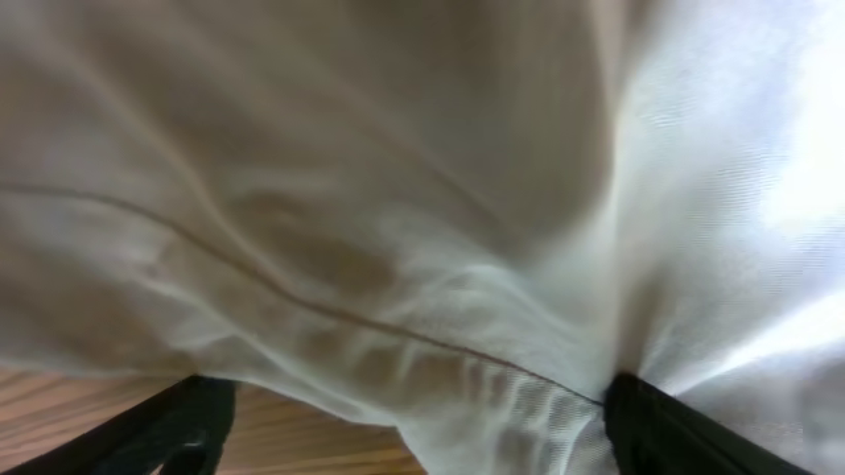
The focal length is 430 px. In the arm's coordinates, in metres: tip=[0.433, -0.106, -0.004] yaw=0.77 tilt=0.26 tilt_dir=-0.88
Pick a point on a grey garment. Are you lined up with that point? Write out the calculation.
Grey garment: pixel (412, 211)
Where the gripper would land: (420, 388)
Gap right in the image ≈ -0.001 m
Gap up in the image ≈ 0.047 m
Image right, in the arm's axes = (cos(yaw), sin(yaw)) = (cos(0.77), sin(0.77)) = (0.718, 0.696)
Image up, in the arm's axes = (-sin(yaw), cos(yaw)) = (-0.696, 0.718)
Move = gap right * image right + gap up * image up = -0.001 * (0.718, 0.696) + 0.047 * (-0.696, 0.718) = (-0.033, 0.033) m
Goal = tip + move = (0.433, -0.106) + (-0.033, 0.033) = (0.400, -0.073) m
Length of the move = sqrt((-0.033)^2 + 0.033^2) = 0.047 m
Lined up (within 0.02 m)? 0.047 >= 0.02, so no
